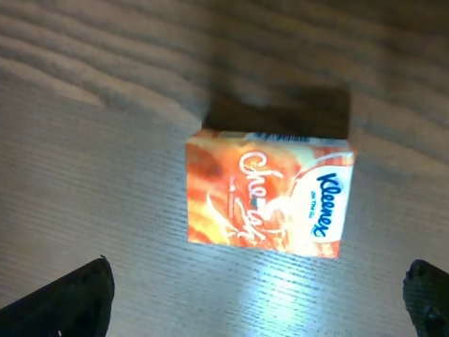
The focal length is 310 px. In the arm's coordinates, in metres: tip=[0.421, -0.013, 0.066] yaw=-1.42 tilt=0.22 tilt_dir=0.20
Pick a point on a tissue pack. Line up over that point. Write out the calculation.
Tissue pack: pixel (270, 198)
Where the gripper would land: (258, 218)
Gap right in the image ≈ 0.006 m
Gap up in the image ≈ 0.010 m
Image right, in the arm's axes = (cos(yaw), sin(yaw)) = (cos(-1.42), sin(-1.42)) = (0.150, -0.989)
Image up, in the arm's axes = (-sin(yaw), cos(yaw)) = (0.989, 0.150)
Move = gap right × image right + gap up × image up = 0.006 × (0.150, -0.989) + 0.010 × (0.989, 0.150) = (0.011, -0.004) m
New position = tip + move = (0.421, -0.013) + (0.011, -0.004) = (0.432, -0.017) m
Distance to move = √(0.011² + (-0.004)²) = 0.012 m
Already lined up (within 0.02 m)? 0.012 < 0.02, so yes
